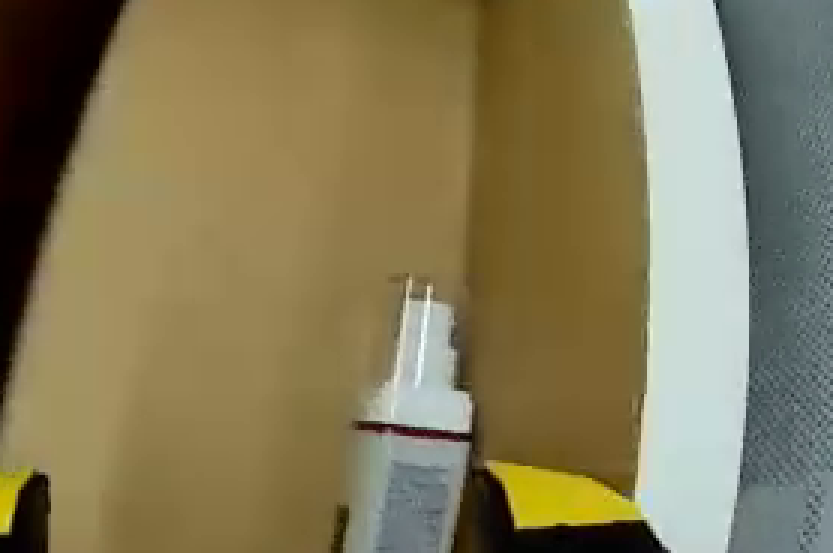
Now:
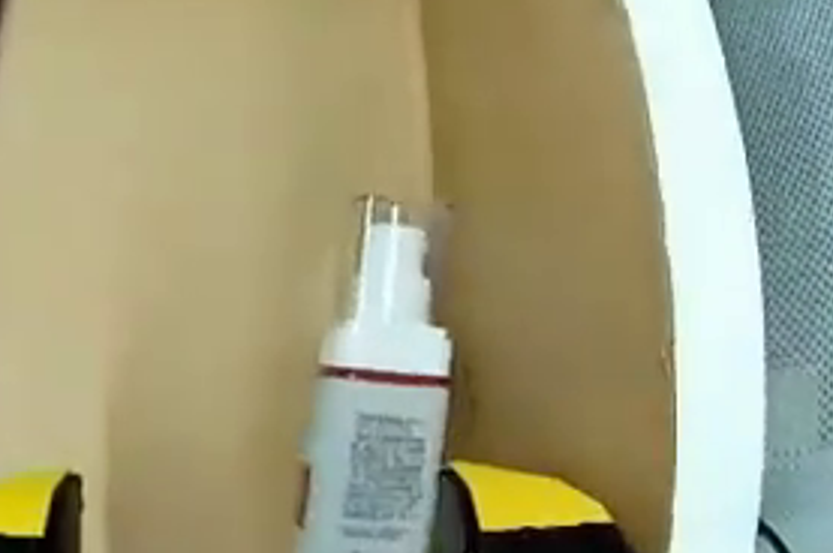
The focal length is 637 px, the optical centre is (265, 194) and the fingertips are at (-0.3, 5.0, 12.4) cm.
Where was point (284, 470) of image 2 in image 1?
[319, 505]
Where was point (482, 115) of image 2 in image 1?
[515, 214]
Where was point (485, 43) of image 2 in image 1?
[528, 148]
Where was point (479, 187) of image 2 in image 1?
[503, 276]
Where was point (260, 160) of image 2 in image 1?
[318, 225]
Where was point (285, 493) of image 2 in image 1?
[321, 526]
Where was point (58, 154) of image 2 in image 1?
[142, 188]
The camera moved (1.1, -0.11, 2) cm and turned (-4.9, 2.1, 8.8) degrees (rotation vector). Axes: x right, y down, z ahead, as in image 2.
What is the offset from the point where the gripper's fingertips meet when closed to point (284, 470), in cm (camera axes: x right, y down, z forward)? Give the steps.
Same point in image 1: (319, 505)
Lens distortion: too large to triangulate
Depth by eye ≈ 14.9 cm
Right of the camera ≈ 0.5 cm
Down from the camera ≈ 6.9 cm
Offset = (right, down, depth) - fingertips = (0.5, 6.9, 14.9) - (-0.3, 5.0, 12.4) = (0.8, 1.9, 2.5) cm
Is that point where the fingertips would close? no
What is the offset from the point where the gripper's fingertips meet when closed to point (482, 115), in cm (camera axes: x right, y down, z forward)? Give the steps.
Same point in image 1: (515, 214)
Lens distortion: too large to triangulate
Depth by eye ≈ 14.4 cm
Right of the camera ≈ 5.1 cm
Down from the camera ≈ -1.9 cm
Offset = (right, down, depth) - fingertips = (5.1, -1.9, 14.4) - (-0.3, 5.0, 12.4) = (5.4, -6.9, 2.0) cm
Is that point where the fingertips would close? no
